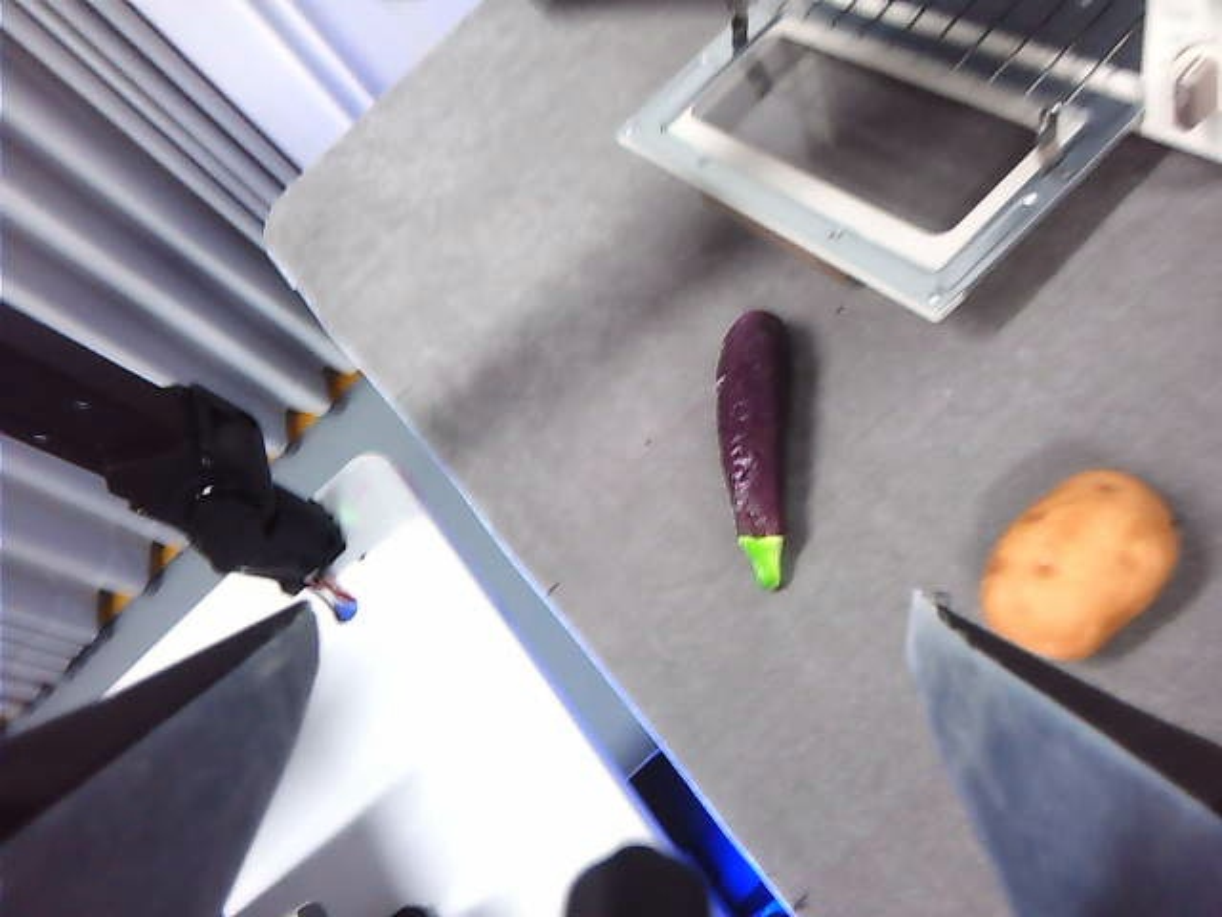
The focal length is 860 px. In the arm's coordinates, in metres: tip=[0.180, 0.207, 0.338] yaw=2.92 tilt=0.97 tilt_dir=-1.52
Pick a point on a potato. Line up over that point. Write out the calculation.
Potato: pixel (1083, 562)
Going straight down, the gripper lands at: (871, 861)
Error right in the picture ≈ 0.108 m
Error up in the picture ≈ 0.102 m
Picture right, in the arm's axes = (cos(yaw), sin(yaw)) = (cos(2.92), sin(2.92)) = (-0.976, 0.220)
Picture up, in the arm's axes = (-sin(yaw), cos(yaw)) = (-0.220, -0.976)
Move = error right × picture right + error up × picture up = 0.108 × (-0.976, 0.220) + 0.102 × (-0.220, -0.976) = (-0.128, -0.076) m
New position = tip + move = (0.180, 0.207) + (-0.128, -0.076) = (0.052, 0.131) m
Distance to move = √((-0.128)² + (-0.076)²) = 0.149 m
Lined up to begin with (within 0.02 m)? 0.149 ≥ 0.02, so no
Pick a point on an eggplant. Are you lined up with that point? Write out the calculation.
Eggplant: pixel (753, 367)
Going straight down, the gripper lands at: (871, 861)
Error right in the picture ≈ -0.025 m
Error up in the picture ≈ 0.251 m
Picture right, in the arm's axes = (cos(yaw), sin(yaw)) = (cos(2.92), sin(2.92)) = (-0.976, 0.220)
Picture up, in the arm's axes = (-sin(yaw), cos(yaw)) = (-0.220, -0.976)
Move = error right × picture right + error up × picture up = -0.025 × (-0.976, 0.220) + 0.251 × (-0.220, -0.976) = (-0.031, -0.250) m
New position = tip + move = (0.180, 0.207) + (-0.031, -0.250) = (0.149, -0.043) m
Distance to move = √((-0.031)² + (-0.250)²) = 0.252 m
Lined up (within 0.02 m)? 0.252 ≥ 0.02, so no
